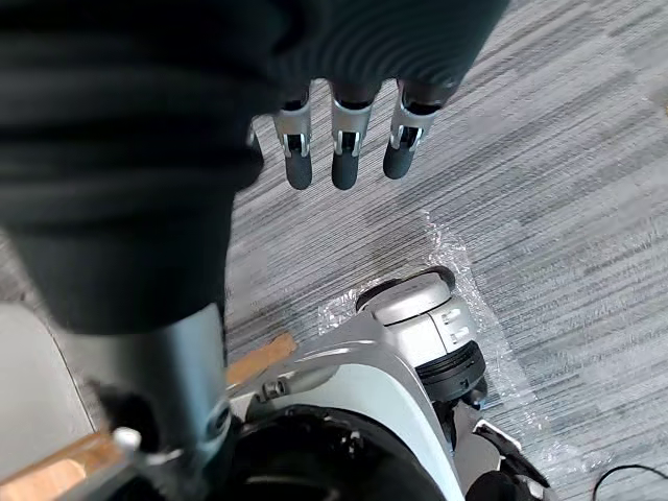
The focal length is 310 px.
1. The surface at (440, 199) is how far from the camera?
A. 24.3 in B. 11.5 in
A. 24.3 in
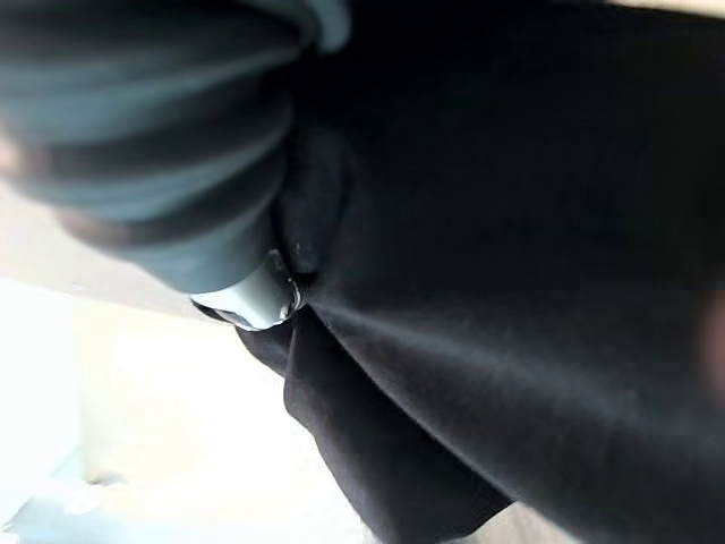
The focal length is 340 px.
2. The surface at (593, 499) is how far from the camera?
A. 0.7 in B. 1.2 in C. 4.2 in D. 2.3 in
D. 2.3 in
